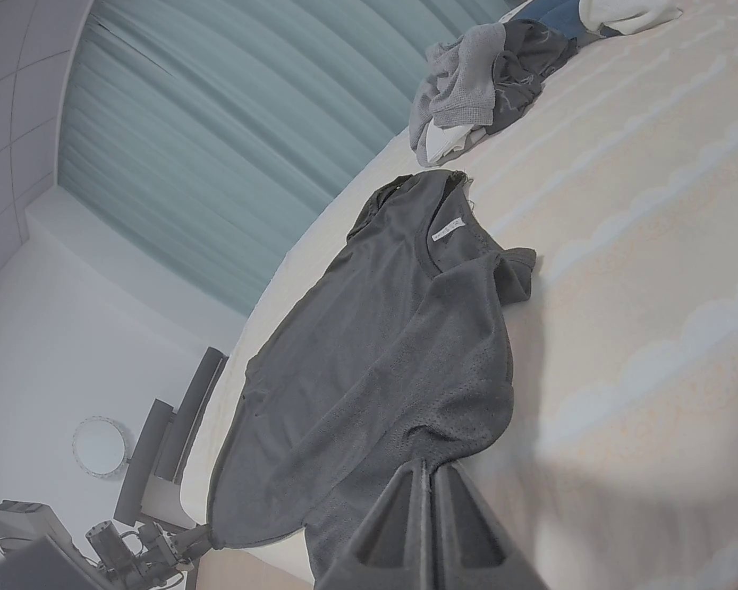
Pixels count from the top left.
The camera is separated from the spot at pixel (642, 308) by 3.1in.
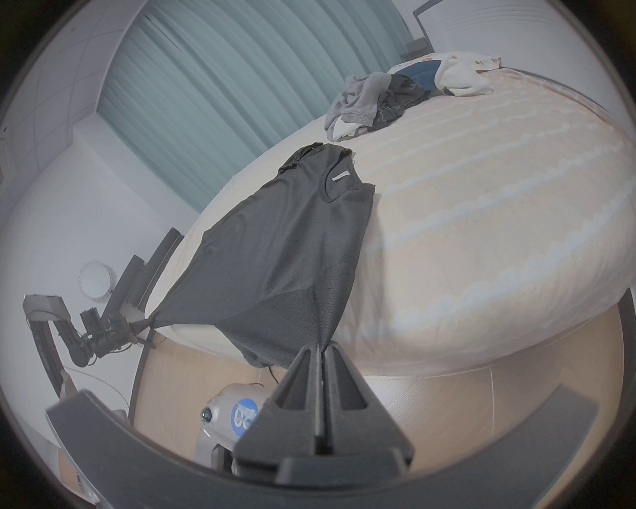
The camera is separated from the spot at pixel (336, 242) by 6.9in.
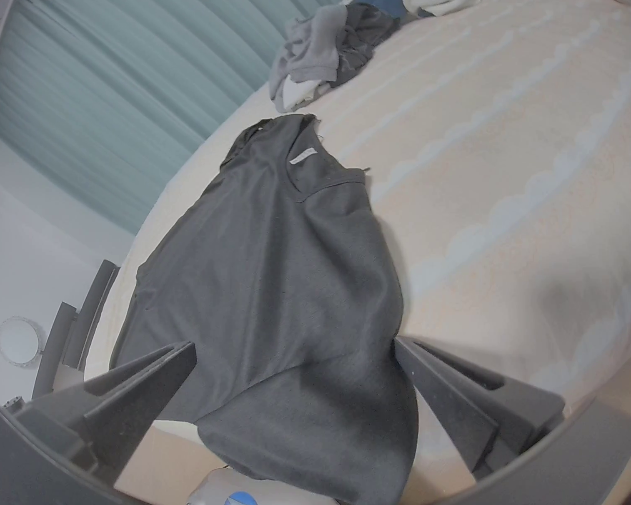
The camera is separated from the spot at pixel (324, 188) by 7.2in.
